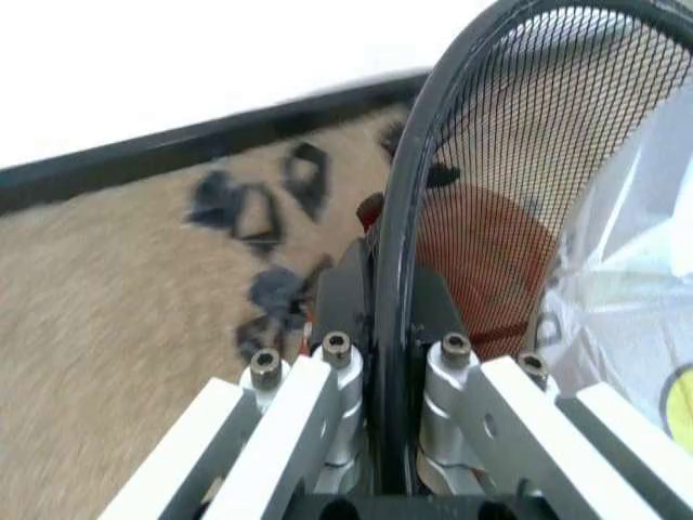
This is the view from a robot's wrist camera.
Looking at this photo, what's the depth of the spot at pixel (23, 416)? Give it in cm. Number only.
31.2

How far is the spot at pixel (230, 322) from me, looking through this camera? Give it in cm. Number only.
36.9

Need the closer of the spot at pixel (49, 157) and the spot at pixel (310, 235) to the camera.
spot at pixel (49, 157)

